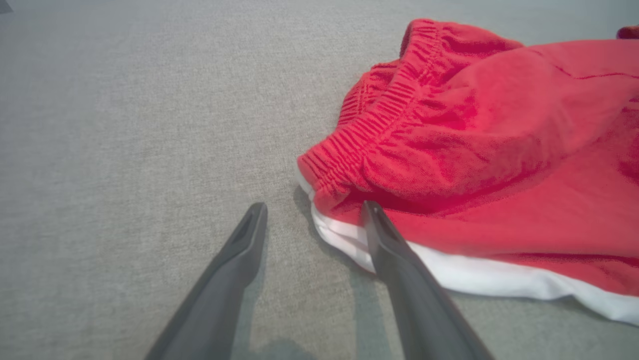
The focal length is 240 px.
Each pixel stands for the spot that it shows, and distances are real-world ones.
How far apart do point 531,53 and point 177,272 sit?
222 millimetres

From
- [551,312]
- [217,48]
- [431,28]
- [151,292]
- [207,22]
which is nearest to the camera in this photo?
[151,292]

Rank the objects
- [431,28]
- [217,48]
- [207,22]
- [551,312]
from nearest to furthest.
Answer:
1. [551,312]
2. [431,28]
3. [217,48]
4. [207,22]

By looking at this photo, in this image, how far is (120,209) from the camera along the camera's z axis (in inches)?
4.51

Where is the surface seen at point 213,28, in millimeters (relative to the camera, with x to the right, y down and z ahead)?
(-92, -144, 210)

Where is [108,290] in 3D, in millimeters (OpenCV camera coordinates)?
(-87, 40, 99)

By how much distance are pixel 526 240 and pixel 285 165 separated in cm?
12.8

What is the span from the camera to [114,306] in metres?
0.097

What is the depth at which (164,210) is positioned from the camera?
11.7 centimetres

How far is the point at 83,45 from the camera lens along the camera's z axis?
0.182 metres

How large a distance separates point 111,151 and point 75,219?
40 millimetres

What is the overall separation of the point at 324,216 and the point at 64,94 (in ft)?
0.608

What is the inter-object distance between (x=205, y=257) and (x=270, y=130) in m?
0.080

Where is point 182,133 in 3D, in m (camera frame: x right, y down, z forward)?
(-0.079, -0.035, 0.141)

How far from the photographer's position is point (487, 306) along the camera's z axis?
0.391ft

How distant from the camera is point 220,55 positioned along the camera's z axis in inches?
7.34

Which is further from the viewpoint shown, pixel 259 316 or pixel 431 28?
pixel 431 28

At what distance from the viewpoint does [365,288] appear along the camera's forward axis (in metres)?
0.113

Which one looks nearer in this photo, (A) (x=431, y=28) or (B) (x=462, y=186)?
(B) (x=462, y=186)

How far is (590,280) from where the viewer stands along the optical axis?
123mm

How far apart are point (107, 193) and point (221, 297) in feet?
0.326

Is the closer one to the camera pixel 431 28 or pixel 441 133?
pixel 441 133

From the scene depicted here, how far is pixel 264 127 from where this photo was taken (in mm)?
150
